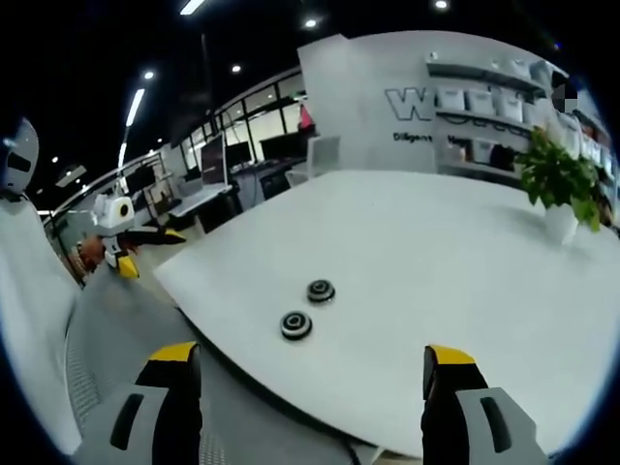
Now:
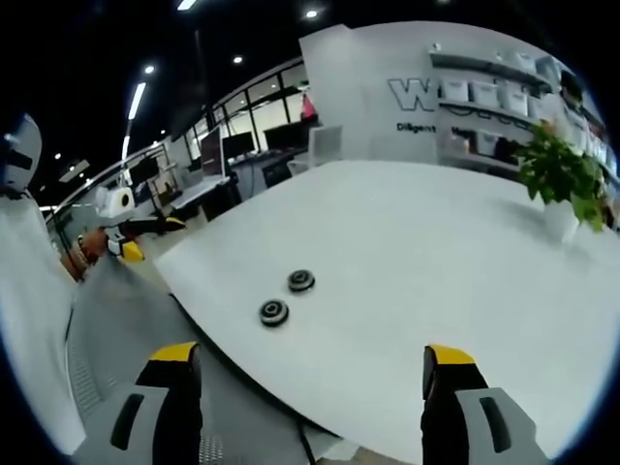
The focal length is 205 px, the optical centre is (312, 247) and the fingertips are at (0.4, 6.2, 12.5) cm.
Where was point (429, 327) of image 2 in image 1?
[437, 332]
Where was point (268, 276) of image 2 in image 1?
[280, 287]
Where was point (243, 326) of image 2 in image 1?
[261, 340]
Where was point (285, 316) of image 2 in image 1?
[308, 328]
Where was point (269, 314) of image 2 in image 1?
[292, 326]
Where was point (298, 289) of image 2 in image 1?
[319, 299]
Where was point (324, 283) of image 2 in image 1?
[340, 293]
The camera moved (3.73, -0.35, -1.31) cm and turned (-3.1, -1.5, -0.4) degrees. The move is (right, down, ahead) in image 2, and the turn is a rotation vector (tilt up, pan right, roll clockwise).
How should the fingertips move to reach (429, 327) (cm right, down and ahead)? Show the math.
Same point in image 1: (437, 332)
Lens distortion: too large to triangulate
Depth ≈ 22.3 cm
Right of the camera ≈ 15.4 cm
Down from the camera ≈ 10.6 cm
From the fingertips = (right, down, depth) - fingertips = (15.4, 10.6, 22.3) - (0.4, 6.2, 12.5) = (15.0, 4.4, 9.8) cm
Between the fingers? no
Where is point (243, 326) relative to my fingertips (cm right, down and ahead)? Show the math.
Same point in image 1: (261, 340)
Lens distortion: too large to triangulate
Depth ≈ 28.2 cm
Right of the camera ≈ -10.4 cm
Down from the camera ≈ 12.0 cm
From the fingertips = (right, down, depth) - fingertips = (-10.4, 12.0, 28.2) - (0.4, 6.2, 12.5) = (-10.8, 5.8, 15.7) cm
Between the fingers? no
